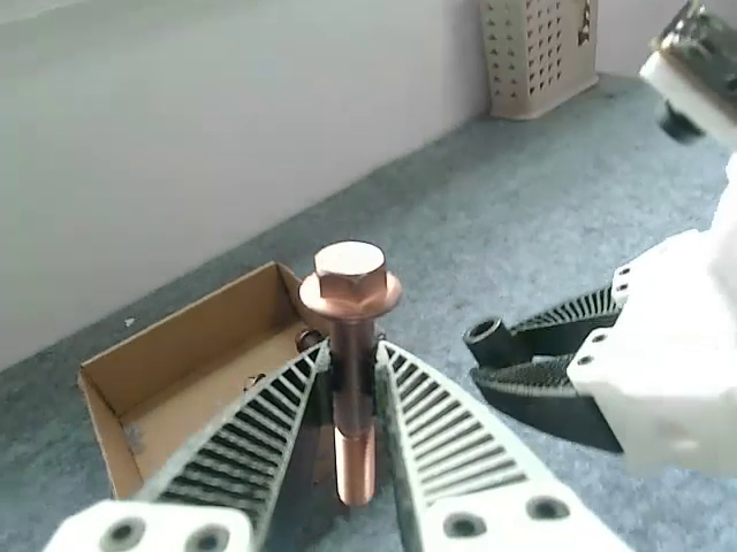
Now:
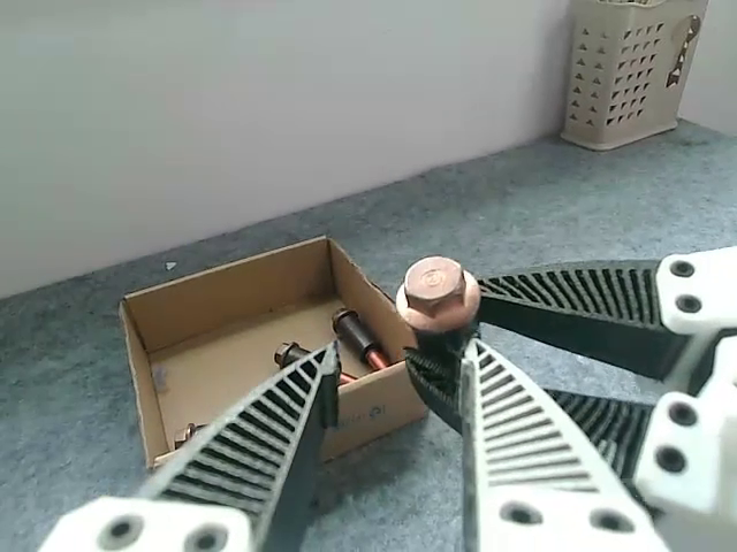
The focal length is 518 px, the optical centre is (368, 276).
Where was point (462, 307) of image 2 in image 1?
moved
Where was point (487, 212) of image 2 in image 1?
[431, 202]
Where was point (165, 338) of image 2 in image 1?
[132, 397]
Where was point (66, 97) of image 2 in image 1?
out of view
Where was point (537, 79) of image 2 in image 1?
[454, 64]
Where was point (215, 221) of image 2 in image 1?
[166, 267]
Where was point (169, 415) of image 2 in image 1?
[148, 469]
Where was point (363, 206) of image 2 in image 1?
[310, 222]
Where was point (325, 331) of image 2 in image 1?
[292, 355]
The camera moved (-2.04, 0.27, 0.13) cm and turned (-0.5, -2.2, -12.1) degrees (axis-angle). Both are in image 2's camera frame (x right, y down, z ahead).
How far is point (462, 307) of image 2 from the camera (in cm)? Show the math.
Match in image 1: it moved, so can't triangulate
Depth by eye ≈ 12.7 cm
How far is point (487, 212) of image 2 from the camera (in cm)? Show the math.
Match in image 1: (431, 202)
Lens distortion: small
Without the rotation = (431, 202) rotated by (0.5, 2.2, 12.1) degrees = (466, 214)
Disparity in x = 466 - 487 = -21 px
Pixels from centre = 466 - 368 = 98 px
Depth = (focal length * move right - pixels from centre * move ahead) / disparity = (518 * (-2.04) - 98 * 0.13) / (-21) = (-1056.72 - 12.74) / (-21) = -1069.46 / (-21) = 50.9 cm
